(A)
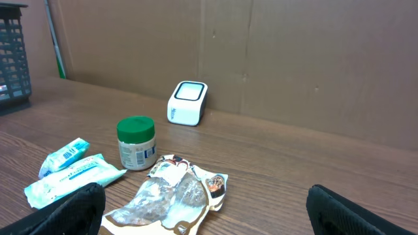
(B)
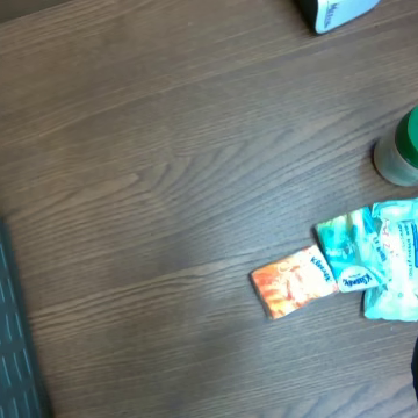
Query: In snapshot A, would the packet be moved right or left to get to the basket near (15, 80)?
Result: left
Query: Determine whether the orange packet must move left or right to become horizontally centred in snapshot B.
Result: left
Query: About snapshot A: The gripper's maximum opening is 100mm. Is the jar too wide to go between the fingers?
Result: no
